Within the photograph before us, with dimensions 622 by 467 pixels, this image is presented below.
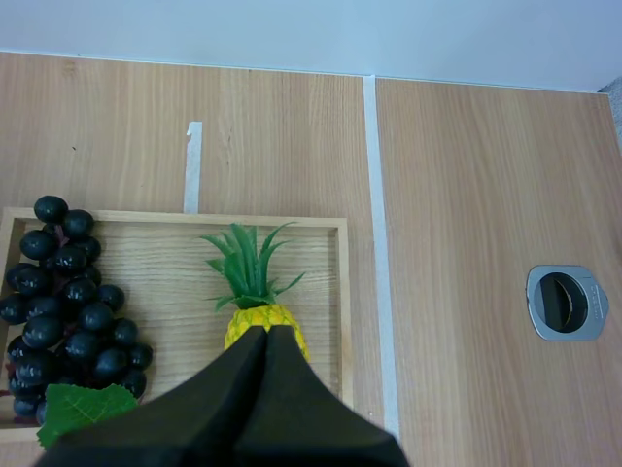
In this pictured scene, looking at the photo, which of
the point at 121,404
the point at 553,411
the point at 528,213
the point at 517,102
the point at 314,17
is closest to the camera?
the point at 121,404

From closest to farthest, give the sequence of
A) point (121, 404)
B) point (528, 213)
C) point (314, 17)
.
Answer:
point (121, 404)
point (314, 17)
point (528, 213)

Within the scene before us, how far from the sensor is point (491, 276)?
1.121ft

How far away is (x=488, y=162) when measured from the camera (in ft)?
1.205

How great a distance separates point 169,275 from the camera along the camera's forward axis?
0.976ft

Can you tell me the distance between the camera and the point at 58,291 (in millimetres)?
254

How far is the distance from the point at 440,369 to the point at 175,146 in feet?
0.982

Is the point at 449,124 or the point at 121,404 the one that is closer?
the point at 121,404

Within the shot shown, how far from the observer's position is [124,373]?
0.819ft

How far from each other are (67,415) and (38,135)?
231mm

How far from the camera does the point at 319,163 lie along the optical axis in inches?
13.57

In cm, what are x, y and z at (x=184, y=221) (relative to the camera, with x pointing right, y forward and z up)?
(-10.1, 29.3, 1.2)

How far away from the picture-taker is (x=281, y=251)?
313 mm

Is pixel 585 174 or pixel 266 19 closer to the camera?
pixel 266 19

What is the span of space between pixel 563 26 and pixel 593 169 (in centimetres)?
14.9

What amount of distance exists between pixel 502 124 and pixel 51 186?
0.421m

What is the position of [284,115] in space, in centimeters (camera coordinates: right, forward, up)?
(-2.7, 35.1, 11.4)

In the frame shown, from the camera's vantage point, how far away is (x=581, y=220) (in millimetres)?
367

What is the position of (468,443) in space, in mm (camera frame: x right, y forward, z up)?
(128, 307, -170)

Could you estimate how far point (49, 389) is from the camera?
21.3cm

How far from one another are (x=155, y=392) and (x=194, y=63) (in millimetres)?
288

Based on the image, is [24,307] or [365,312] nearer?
[24,307]

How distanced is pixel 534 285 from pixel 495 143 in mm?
143
